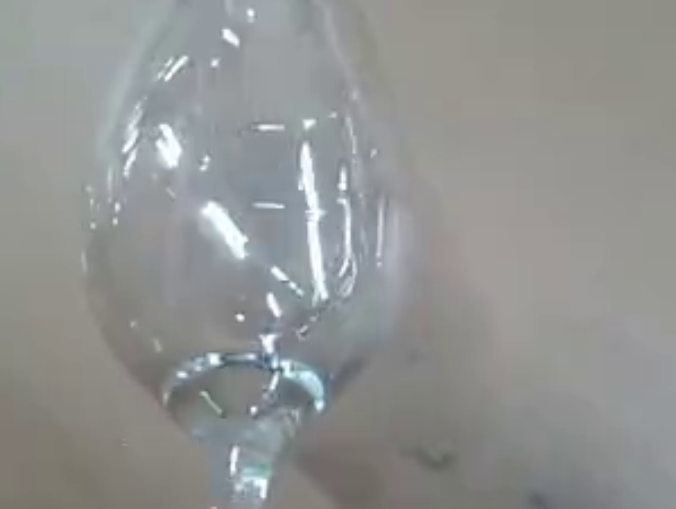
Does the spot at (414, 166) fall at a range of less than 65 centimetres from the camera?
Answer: Yes.
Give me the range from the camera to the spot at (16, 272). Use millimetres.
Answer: Roughly 357 millimetres.
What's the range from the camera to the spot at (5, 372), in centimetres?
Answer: Roughly 34.3 centimetres.
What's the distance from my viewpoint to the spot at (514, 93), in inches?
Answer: Roughly 12.3 inches.
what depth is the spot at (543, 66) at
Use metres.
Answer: Roughly 0.311 metres.
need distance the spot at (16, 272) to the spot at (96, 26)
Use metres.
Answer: Roughly 0.113 metres.
